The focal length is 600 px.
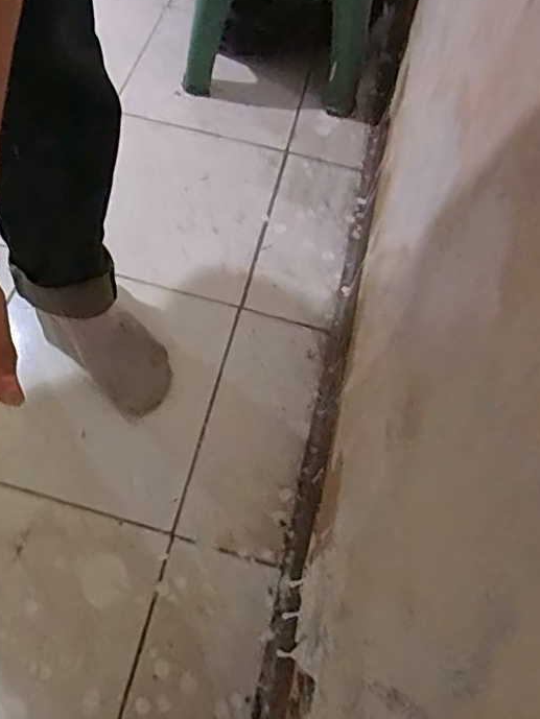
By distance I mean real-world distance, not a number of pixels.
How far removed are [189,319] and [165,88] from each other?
2.014ft

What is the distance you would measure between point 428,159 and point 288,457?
15.25 inches

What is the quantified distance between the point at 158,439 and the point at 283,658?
0.878 ft

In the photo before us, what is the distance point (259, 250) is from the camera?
0.872 m

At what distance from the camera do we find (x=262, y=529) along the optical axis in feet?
2.313

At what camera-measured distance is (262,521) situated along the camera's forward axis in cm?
70.9

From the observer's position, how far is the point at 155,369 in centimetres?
75.9

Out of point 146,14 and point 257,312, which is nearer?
point 257,312

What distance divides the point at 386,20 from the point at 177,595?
1092 millimetres

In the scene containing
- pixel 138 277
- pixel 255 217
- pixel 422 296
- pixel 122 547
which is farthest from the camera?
pixel 255 217

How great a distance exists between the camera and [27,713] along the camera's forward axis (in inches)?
23.96

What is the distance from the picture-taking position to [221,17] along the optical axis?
0.910m

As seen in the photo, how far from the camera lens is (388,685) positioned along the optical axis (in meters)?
0.318

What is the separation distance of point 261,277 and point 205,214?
0.137m

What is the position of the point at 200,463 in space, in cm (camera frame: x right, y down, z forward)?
(-8.5, 12.4, 73.2)

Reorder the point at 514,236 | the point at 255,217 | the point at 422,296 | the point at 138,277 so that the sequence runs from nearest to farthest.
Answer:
the point at 514,236
the point at 422,296
the point at 138,277
the point at 255,217

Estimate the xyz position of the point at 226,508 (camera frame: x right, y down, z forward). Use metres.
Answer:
(-0.052, 0.170, 0.713)

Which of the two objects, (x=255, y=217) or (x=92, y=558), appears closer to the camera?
(x=92, y=558)

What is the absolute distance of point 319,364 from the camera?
31.56 inches

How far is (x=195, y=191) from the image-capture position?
2.946 feet

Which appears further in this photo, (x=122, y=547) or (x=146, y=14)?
(x=146, y=14)

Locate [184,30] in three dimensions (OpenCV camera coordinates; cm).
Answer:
(-17.3, -67.0, 113.9)

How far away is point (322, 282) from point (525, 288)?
24.12 inches
